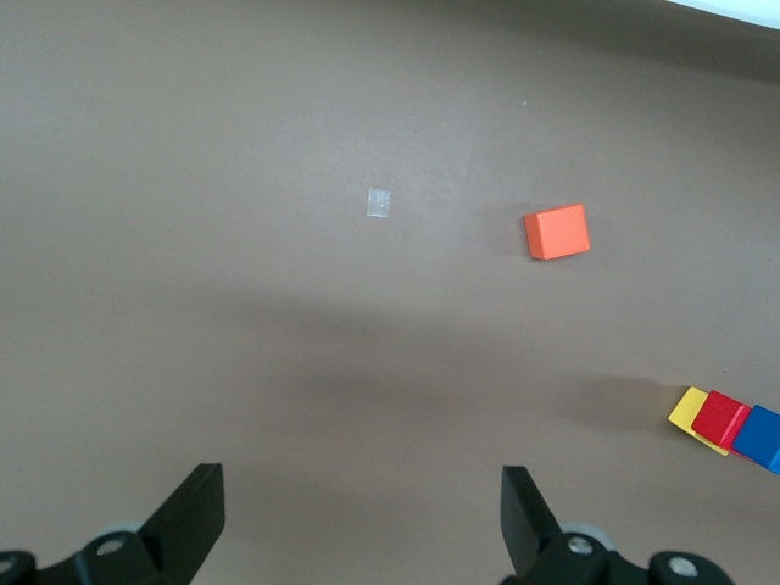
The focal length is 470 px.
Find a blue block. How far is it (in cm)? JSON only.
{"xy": [757, 441], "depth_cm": 46.3}
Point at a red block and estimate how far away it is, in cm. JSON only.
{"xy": [719, 421], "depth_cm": 49.9}
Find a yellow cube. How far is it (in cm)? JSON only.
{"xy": [691, 402], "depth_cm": 54.5}
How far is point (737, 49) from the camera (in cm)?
50.8
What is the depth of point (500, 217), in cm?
53.0
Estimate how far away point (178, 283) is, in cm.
53.5
